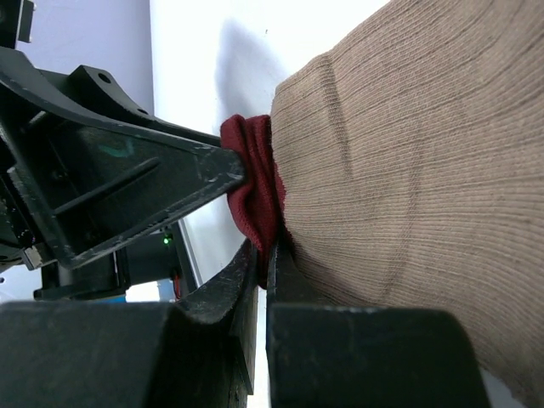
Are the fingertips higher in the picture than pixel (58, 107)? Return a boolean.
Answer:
False
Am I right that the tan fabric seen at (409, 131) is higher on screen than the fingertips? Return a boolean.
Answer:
True
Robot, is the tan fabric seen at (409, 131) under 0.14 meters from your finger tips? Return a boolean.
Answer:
True
